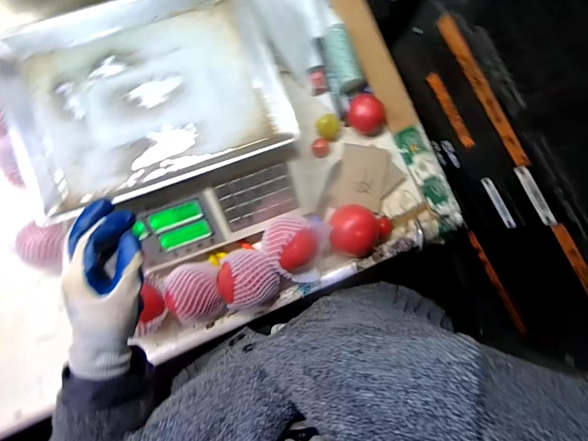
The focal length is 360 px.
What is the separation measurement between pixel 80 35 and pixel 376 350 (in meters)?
0.546

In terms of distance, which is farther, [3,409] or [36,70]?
[3,409]

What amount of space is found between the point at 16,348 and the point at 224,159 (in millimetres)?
426

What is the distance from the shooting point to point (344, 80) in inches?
23.21

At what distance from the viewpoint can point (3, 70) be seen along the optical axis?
474mm

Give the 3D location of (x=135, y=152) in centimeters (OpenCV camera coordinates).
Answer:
(-21.2, -9.2, 48.1)

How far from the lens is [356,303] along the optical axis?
48.1cm

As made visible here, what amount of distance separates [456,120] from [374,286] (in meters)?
0.303

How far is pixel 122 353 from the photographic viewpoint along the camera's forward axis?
36.0 cm

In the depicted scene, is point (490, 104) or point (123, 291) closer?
point (123, 291)

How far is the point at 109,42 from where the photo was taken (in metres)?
0.493

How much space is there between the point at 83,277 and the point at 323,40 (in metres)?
0.507

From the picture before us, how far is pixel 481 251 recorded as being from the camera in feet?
2.141

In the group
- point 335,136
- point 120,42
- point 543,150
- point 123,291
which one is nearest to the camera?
point 123,291

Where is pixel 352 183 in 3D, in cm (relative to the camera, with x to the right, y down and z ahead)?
(9.7, -6.0, 59.2)

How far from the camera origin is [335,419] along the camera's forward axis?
0.649 ft

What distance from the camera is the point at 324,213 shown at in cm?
59.5

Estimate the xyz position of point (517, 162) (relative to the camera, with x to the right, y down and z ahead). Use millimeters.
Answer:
(291, -75, 468)

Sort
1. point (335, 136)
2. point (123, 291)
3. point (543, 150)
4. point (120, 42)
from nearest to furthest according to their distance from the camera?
point (123, 291) → point (543, 150) → point (120, 42) → point (335, 136)

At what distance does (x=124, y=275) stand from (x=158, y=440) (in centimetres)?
16.9

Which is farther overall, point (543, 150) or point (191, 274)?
point (191, 274)

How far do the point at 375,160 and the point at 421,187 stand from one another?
89mm

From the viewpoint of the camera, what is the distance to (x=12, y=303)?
55.8cm
